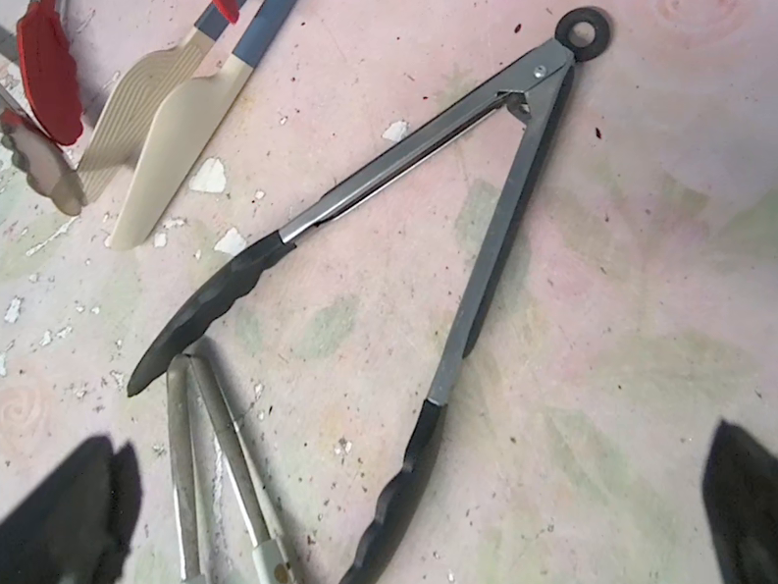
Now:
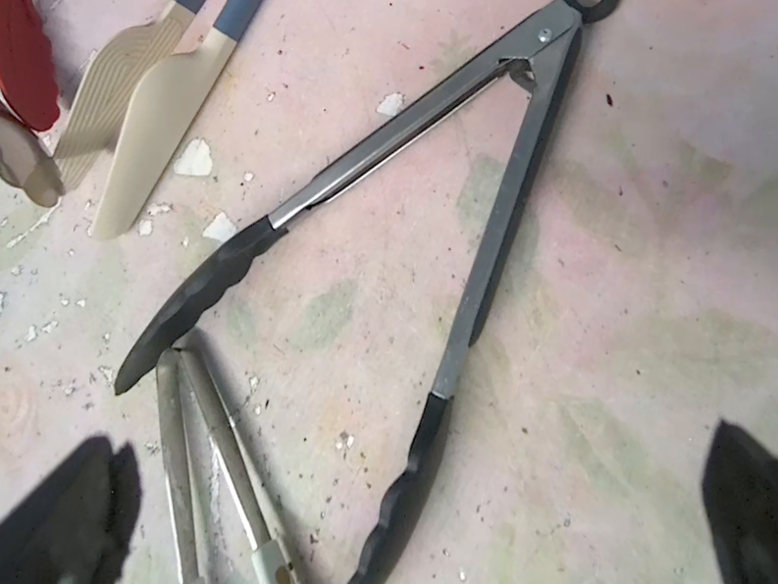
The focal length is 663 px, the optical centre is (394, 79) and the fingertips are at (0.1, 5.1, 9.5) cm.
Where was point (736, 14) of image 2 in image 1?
[715, 58]
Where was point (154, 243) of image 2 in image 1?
[168, 255]
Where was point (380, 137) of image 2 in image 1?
[384, 161]
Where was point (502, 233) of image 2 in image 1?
[496, 253]
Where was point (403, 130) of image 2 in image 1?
[407, 155]
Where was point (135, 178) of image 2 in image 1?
[153, 192]
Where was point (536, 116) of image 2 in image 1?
[530, 146]
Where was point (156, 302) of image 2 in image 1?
[168, 310]
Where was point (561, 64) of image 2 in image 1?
[554, 98]
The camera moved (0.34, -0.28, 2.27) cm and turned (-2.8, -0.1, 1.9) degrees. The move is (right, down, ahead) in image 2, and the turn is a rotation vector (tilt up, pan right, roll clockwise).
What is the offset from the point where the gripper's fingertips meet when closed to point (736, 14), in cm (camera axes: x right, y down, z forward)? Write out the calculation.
Match in image 1: (715, 58)
Lens distortion: small
Without the rotation = (715, 58) rotated by (2.8, 0.1, -1.9) degrees = (716, 15)
Shift in x = 716 - 736 = -20 px
Pixels from centre = 716 - 394 = 322 px
Depth = (focal length * move right - pixels from centre * move ahead) / shift = (663 * 0.34 - 322 * 2.27) / (-20) = (225.42 - 730.94) / (-20) = -505.52 / (-20) = 25.3 cm
Right of the camera = (x - centre x) * depth / focal length = (736 - 394) * 25.3 / 663 = 13.1 cm
Down from the camera = (y - centre y) * depth / focal length = (14 - 79) * 25.3 / 663 = -2.5 cm
Offset = (right, down, depth) - fingertips = (13.1, -2.5, 25.3) - (0.1, 5.1, 9.5) = (13.0, -7.6, 15.8) cm
Between the fingers? no
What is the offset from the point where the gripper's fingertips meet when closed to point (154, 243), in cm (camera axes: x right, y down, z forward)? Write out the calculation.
Match in image 1: (168, 255)
Lens distortion: small
Without the rotation = (168, 255) rotated by (2.8, 0.1, -1.9) degrees = (177, 228)
Shift in x = 177 - 154 = 23 px
Pixels from centre = 177 - 394 = -217 px
Depth = (focal length * move right - pixels from centre * move ahead) / shift = (663 * 0.34 - (-217) * 2.27) / 23 = (225.42 - (-492.59)) / 23 = 718.01 / 23 = 31.2 cm
Right of the camera ≈ -11.3 cm
Down from the camera ≈ 7.2 cm
Offset = (right, down, depth) - fingertips = (-11.3, 7.2, 31.2) - (0.1, 5.1, 9.5) = (-11.4, 2.1, 21.7) cm
Between the fingers? no
